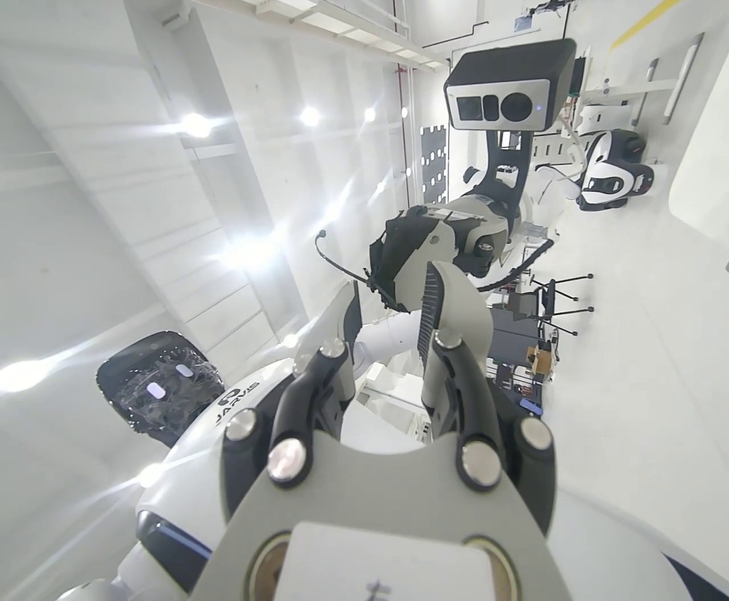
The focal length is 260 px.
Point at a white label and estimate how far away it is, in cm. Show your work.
Pixel: (330, 562)
Endpoints: (285, 561), (489, 561)
Apparent span = 489 - 285 = 204 px
True span: about 3.8 cm
Depth = focal length * true span / apparent span = 260 * 3.8 / 204 = 4.8 cm
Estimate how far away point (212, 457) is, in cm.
32.5
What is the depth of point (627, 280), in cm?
209.0
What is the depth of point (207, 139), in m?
3.523
